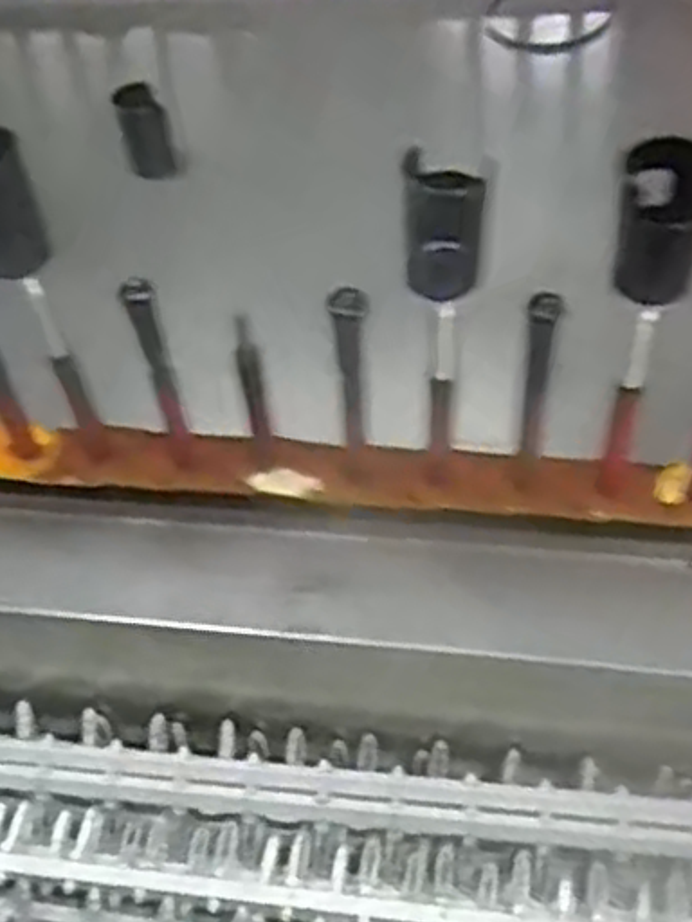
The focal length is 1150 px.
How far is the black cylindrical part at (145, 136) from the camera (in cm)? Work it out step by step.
Edges: (132, 82), (159, 179)
Actual size ≈ 8.6 cm
Apparent size = √((159 - 132)² + (179 - 82)²) = 101 px
Distance from the camera = focal length · actual size / apparent size = 1150 · 8.6 / 101 = 97.9 cm
